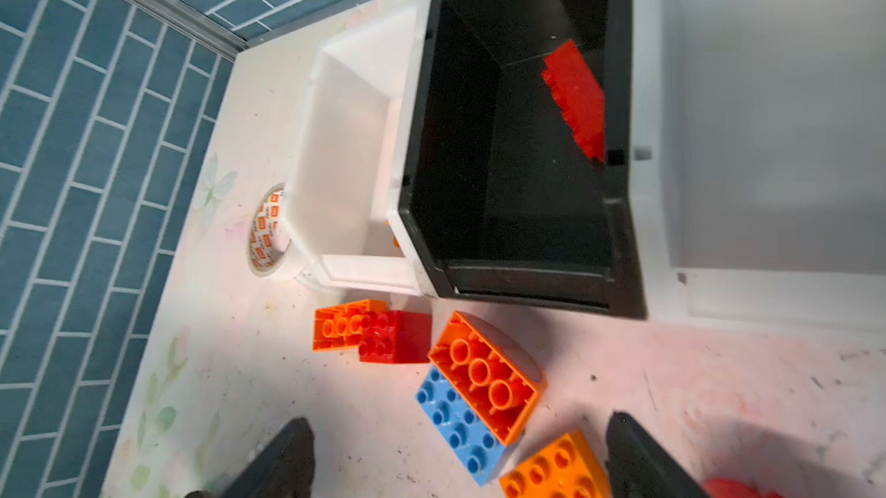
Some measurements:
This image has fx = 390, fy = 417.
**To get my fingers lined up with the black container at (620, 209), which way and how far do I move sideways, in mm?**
67 mm right

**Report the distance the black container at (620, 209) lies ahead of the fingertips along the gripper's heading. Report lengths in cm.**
7.7 cm

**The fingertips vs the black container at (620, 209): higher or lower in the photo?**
lower

